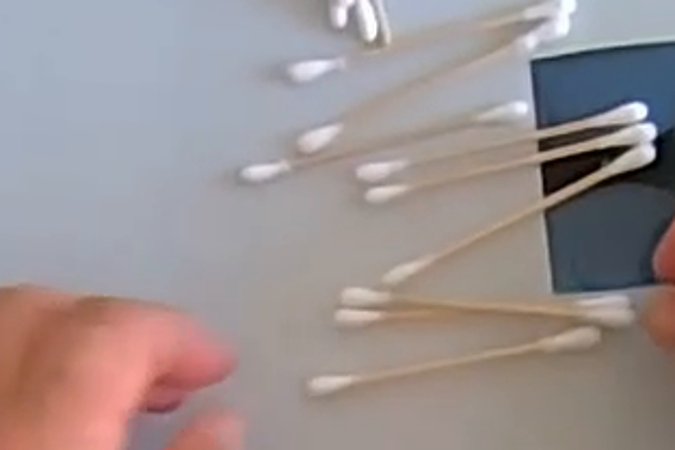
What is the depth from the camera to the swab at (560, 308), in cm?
35.3
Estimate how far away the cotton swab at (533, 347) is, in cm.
35.4
